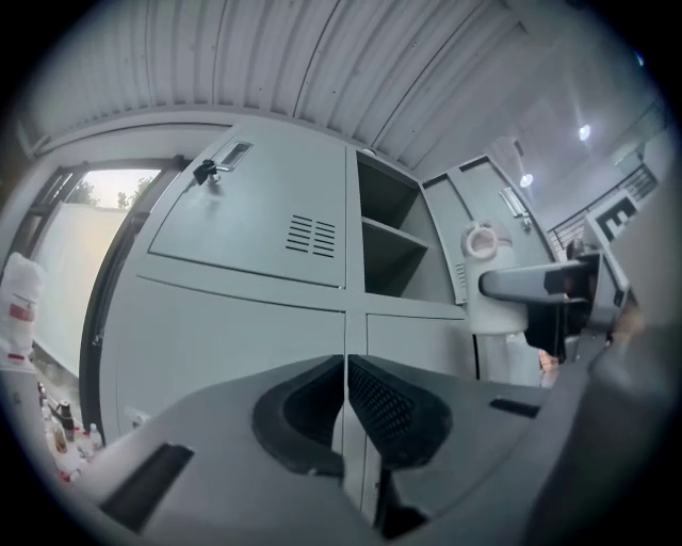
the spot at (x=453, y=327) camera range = 28 centimeters
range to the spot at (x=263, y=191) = 22 centimeters
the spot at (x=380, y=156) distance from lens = 122 centimeters
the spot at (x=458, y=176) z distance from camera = 39 centimeters
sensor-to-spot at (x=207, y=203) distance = 17 centimeters
